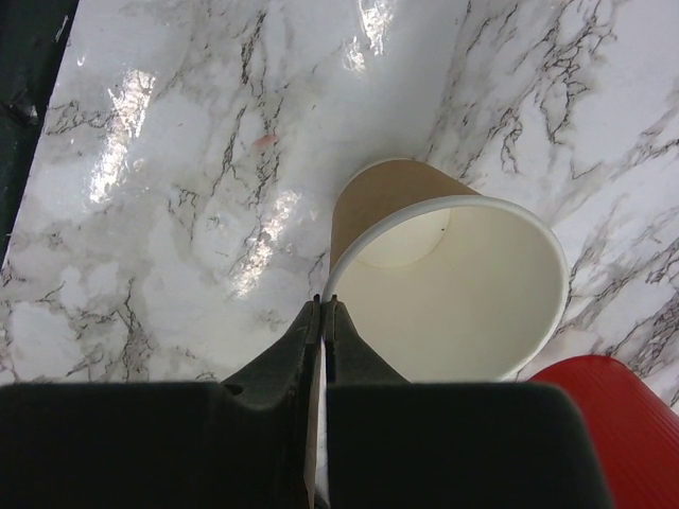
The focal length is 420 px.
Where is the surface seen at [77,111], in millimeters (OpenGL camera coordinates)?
(-121, 66, -188)

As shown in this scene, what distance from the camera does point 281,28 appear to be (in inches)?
7.19

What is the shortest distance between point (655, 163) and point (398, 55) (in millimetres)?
163

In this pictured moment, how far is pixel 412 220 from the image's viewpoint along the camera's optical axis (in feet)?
0.691

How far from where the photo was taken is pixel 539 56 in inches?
7.92

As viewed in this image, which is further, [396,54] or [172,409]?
[396,54]

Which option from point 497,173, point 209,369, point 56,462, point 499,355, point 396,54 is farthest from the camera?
point 209,369

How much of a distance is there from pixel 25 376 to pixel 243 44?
23.3 cm

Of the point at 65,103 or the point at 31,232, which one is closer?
the point at 65,103

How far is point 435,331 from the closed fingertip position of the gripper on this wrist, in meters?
0.064

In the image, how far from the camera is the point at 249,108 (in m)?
0.196

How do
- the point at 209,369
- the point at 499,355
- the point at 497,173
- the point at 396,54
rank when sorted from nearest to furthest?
1. the point at 499,355
2. the point at 396,54
3. the point at 497,173
4. the point at 209,369

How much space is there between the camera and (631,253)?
26.3 centimetres

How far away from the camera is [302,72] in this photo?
0.192m

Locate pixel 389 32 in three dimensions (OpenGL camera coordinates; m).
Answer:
(0.022, 0.102, -0.189)

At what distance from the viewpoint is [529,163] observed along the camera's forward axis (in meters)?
0.226

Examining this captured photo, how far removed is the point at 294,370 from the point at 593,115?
0.218 m

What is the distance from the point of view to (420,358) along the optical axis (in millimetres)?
179

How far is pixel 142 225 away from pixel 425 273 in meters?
0.149

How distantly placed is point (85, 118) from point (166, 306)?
0.106 m

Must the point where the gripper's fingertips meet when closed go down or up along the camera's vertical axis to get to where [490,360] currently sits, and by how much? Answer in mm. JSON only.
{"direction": "down", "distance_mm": 22}

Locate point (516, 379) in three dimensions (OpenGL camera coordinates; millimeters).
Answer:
(126, -89, -301)

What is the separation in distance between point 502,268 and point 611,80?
12.4cm

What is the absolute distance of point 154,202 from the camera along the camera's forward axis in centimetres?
21.1

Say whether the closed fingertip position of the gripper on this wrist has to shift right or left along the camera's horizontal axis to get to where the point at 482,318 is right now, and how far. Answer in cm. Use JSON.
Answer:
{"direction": "right", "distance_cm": 6.7}

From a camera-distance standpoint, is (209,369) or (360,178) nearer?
(360,178)

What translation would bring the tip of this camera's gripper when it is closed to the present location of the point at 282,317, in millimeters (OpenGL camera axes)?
(-30, -17, -104)
